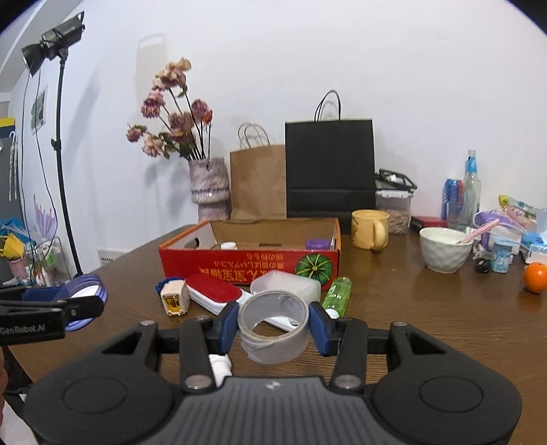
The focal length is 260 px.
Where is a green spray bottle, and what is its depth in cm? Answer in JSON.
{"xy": [337, 294], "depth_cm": 33.5}
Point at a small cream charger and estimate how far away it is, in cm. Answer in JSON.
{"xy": [175, 298], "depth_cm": 34.6}
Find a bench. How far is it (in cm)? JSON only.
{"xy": [427, 315], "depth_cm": 30.8}
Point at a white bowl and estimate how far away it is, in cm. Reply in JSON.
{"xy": [444, 250], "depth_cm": 39.0}
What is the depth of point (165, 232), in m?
1.06
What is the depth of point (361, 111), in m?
0.68
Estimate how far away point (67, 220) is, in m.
0.78
